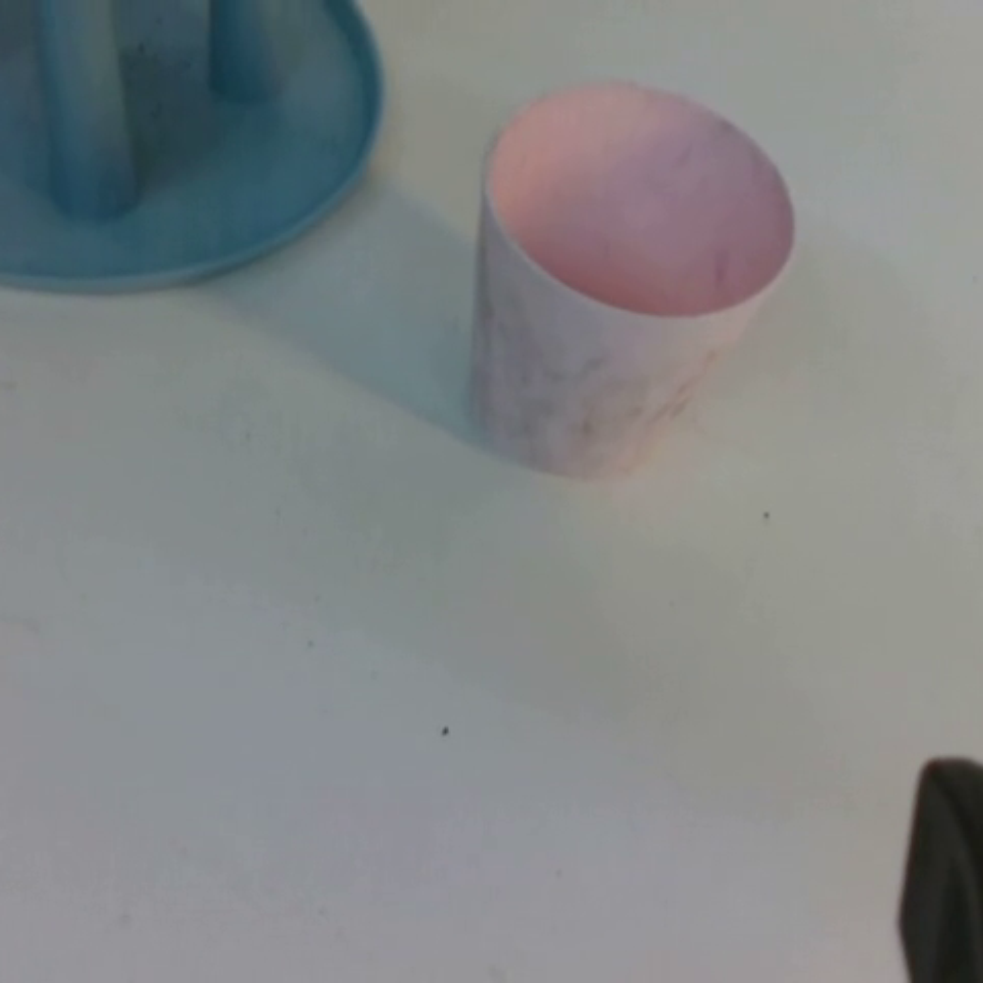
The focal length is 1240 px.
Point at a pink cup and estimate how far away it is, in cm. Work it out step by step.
Location: (639, 226)
Edge pixels: (624, 472), (645, 88)
Size in pixels = sqrt((645 - 624)**2 + (472 - 88)**2) = 385 px
Real size ~ 10.3 cm
Depth = focal length * real size / size in pixels = 1240 * 10.3 / 385 = 33.2 cm
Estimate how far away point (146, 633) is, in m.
0.309
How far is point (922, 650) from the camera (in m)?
0.352
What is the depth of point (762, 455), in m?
0.376
